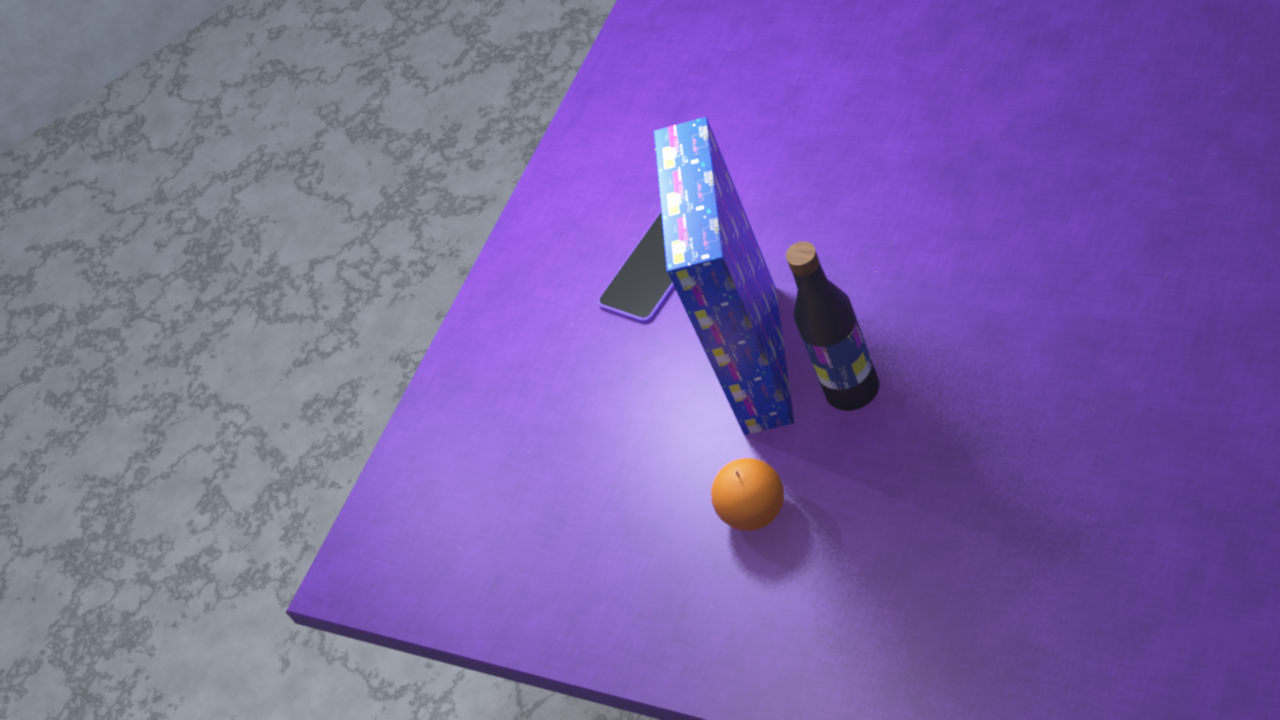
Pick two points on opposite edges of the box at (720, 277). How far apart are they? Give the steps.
True size: about 34.2 cm
Endpoints: (660, 129), (780, 426)
Size in the image = sqrt((780 - 660)^2 + (426 - 129)^2) = 320 px
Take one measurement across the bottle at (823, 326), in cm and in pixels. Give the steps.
True size: about 5.9 cm
Endpoints: (801, 335), (855, 315)
Size in the image = sqrt((855 - 801)^2 + (335 - 315)^2) = 58 px
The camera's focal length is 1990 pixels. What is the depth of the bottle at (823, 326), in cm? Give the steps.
Depth = focal length * true size / size in the image = 1990 * 5.9 / 58 = 202.4 cm
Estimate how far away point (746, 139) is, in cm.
239.8
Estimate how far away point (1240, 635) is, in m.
1.829
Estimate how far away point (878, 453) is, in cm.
207.0
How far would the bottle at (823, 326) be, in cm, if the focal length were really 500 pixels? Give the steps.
Depth = focal length * true size / size in the image = 500 * 5.9 / 58 = 50.9 cm
